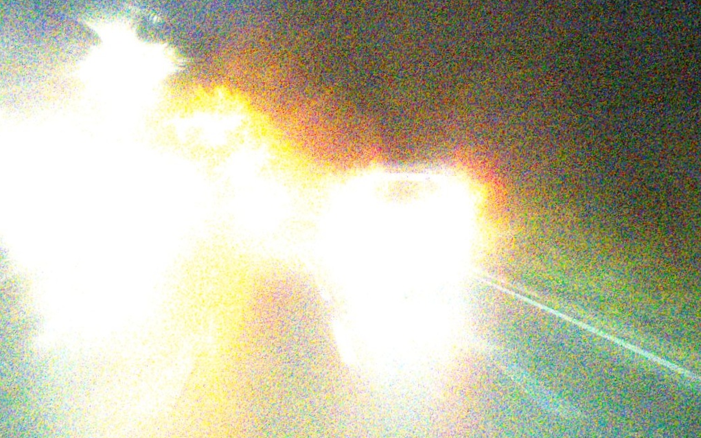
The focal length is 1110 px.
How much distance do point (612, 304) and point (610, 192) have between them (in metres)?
12.7

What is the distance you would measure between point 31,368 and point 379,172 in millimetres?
7669

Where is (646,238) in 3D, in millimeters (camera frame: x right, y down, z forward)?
(5742, 355, 21931)

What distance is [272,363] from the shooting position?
10.00 metres

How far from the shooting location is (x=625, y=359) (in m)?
10.8

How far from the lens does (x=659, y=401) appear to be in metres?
8.67

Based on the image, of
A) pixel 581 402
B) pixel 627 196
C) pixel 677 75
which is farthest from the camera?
pixel 677 75

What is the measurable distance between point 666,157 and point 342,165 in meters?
13.7

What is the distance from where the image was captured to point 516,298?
16.3 m

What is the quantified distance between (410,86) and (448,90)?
1.85ft

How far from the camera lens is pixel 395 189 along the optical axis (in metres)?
16.3

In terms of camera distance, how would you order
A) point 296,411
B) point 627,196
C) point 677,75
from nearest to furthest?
1. point 296,411
2. point 627,196
3. point 677,75

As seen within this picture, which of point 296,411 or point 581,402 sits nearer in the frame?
point 296,411

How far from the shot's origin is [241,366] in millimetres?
9799

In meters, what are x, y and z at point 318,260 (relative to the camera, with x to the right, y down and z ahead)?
(-0.47, 0.58, 16.24)

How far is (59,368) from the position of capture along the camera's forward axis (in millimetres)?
9829

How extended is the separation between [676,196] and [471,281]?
31.8ft

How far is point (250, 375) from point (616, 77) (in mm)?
26380

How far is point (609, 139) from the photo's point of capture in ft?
110

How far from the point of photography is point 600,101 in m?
34.3

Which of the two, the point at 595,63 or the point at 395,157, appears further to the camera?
the point at 595,63

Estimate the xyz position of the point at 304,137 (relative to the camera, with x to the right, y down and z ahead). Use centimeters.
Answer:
(-68, -114, 1614)

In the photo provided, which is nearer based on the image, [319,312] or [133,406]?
[133,406]
